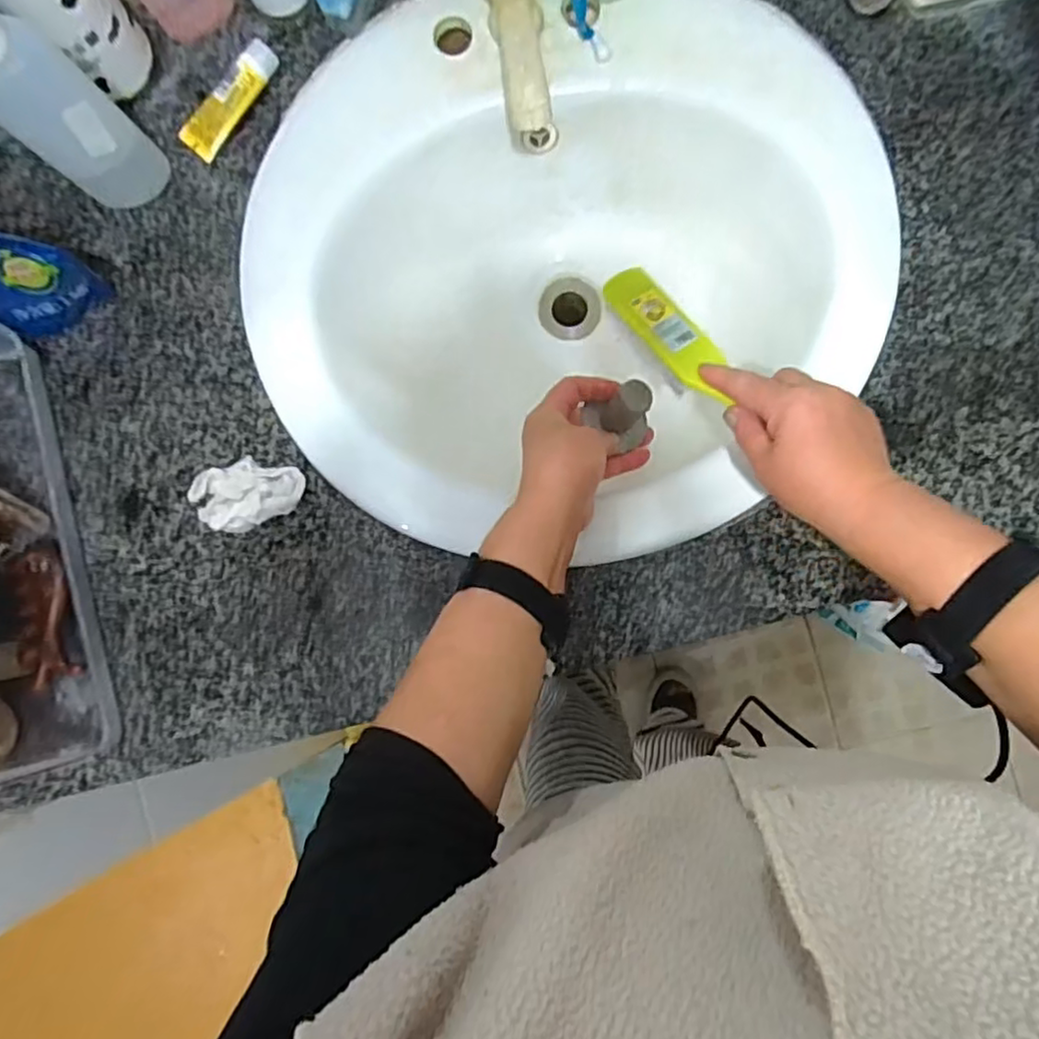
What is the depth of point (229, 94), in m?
0.495
